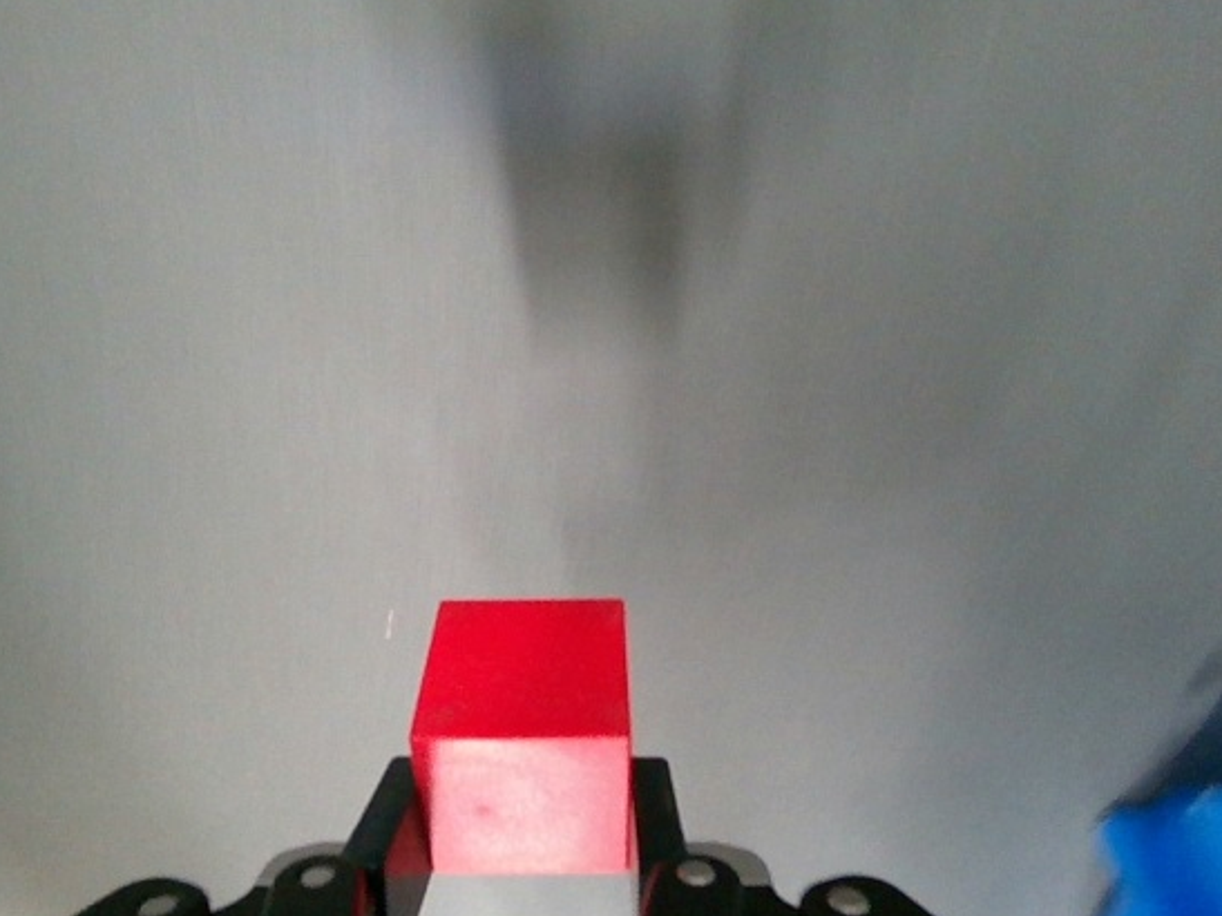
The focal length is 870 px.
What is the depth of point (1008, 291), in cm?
21.1
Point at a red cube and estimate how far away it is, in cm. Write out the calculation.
Position in the image: (523, 702)
Opposite edges: (521, 602), (521, 872)
Size in the image = 872 - 602 = 270 px
Physical size ~ 4.7 cm
Depth = focal length * physical size / size in the image = 870 * 4.7 / 270 = 15.1 cm
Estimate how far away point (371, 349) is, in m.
0.22
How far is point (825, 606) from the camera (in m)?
0.28
